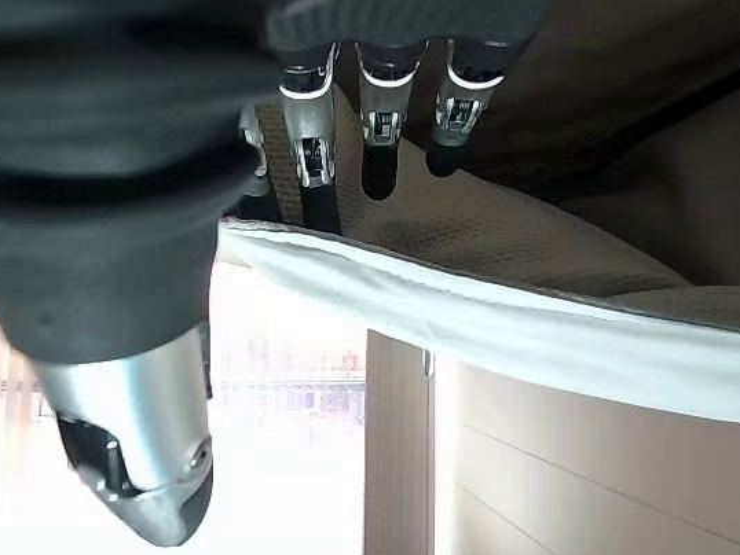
- Who's closer to the camera, the surface at (285, 388) or the surface at (226, 100)?
- the surface at (226, 100)
- Measure the surface at (167, 195) to the surface at (285, 388), straight line. Answer in inches.
- 75.6 inches
- whats closer to the camera the surface at (15, 495) or the surface at (167, 195)
- the surface at (167, 195)
